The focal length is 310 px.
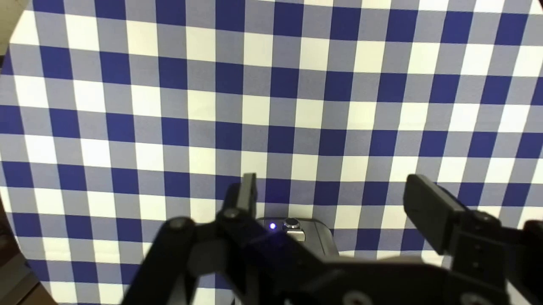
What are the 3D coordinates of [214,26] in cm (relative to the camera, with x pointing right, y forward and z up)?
(-7.9, 43.0, 17.6)

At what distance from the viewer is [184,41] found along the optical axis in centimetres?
43.4

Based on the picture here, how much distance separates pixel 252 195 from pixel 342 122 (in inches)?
14.09

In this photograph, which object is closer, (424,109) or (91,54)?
(91,54)

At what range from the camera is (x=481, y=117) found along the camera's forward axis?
482 mm

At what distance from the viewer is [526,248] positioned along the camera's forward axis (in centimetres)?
11.1

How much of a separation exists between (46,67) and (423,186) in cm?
50.6

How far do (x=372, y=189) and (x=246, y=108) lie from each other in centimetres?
24.2

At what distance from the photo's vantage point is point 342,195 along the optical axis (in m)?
0.511

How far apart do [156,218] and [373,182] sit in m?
0.359

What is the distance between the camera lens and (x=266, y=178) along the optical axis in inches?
19.59

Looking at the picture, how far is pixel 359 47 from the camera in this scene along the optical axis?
44.4 cm

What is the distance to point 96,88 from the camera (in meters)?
0.449

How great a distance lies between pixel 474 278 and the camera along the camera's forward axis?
80 mm

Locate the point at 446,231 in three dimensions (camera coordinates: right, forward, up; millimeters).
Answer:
(72, 129, -32)

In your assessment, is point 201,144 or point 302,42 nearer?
point 302,42

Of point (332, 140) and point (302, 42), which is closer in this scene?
point (302, 42)
